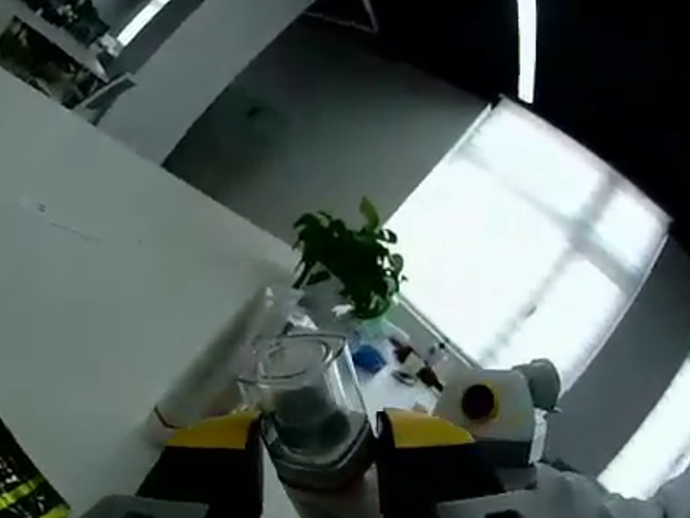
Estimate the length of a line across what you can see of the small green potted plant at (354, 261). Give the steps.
Real size ≈ 30.8 cm
Opposite edges: (296, 277), (394, 252)
Size in the image = sqrt((394 - 296)^2 + (277 - 252)^2) = 101 px
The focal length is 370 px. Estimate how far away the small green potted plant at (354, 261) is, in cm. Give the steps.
Distance = focal length * real size / size in the image = 370 * 30.8 / 101 = 112.8 cm
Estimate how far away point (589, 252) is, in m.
2.133
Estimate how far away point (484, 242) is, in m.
2.466
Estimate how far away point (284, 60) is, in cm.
361.9
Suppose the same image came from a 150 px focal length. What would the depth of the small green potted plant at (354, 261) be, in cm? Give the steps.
Distance = focal length * real size / size in the image = 150 * 30.8 / 101 = 45.7 cm
